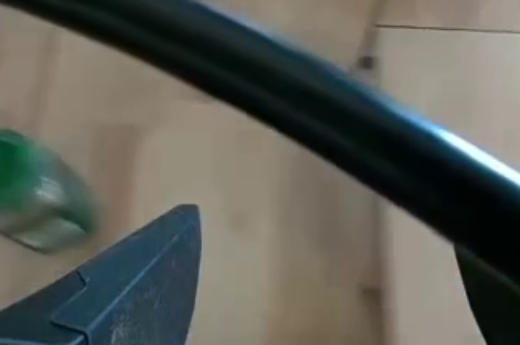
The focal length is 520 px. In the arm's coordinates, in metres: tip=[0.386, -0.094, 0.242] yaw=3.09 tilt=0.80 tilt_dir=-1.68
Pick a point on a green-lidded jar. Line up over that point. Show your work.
Green-lidded jar: at (18, 184)
Where the gripper would land: (275, 329)
Error right in the image ≈ -0.134 m
Error up in the image ≈ 0.058 m
Image right, in the arm's axes = (cos(yaw), sin(yaw)) = (cos(3.09), sin(3.09)) = (-0.999, 0.052)
Image up, in the arm's axes = (-sin(yaw), cos(yaw)) = (-0.052, -0.999)
Move = error right × image right + error up × image up = -0.134 × (-0.999, 0.052) + 0.058 × (-0.052, -0.999) = (0.131, -0.065) m
New position = tip + move = (0.386, -0.094) + (0.131, -0.065) = (0.517, -0.159) m
Length of the move = √(0.131² + (-0.065)²) = 0.146 m
Already lined up (within 0.02 m)? 0.146 ≥ 0.02, so no
